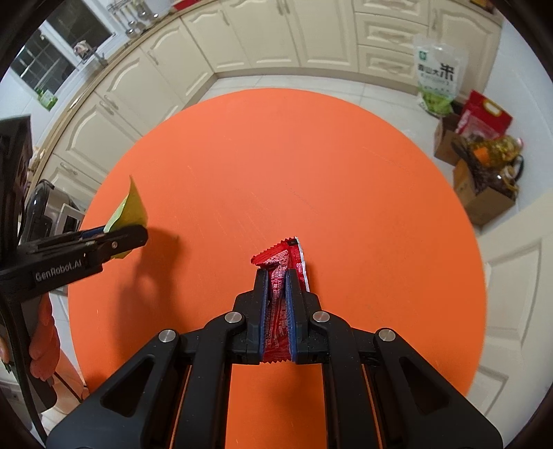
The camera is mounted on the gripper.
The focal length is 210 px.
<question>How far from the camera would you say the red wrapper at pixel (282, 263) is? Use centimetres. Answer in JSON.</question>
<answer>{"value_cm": 11.8}</answer>
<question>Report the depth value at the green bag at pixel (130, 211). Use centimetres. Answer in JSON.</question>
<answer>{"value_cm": 15.6}</answer>
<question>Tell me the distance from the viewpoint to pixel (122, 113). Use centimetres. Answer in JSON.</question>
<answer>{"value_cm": 96.6}</answer>
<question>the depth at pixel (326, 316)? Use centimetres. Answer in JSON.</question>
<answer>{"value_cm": 7.9}</answer>
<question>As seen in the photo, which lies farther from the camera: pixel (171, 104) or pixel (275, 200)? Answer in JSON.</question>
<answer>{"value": "pixel (171, 104)"}</answer>
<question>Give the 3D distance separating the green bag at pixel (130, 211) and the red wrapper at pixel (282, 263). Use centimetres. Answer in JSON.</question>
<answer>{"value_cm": 13.9}</answer>
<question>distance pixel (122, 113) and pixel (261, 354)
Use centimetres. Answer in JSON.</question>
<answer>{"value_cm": 151.0}</answer>
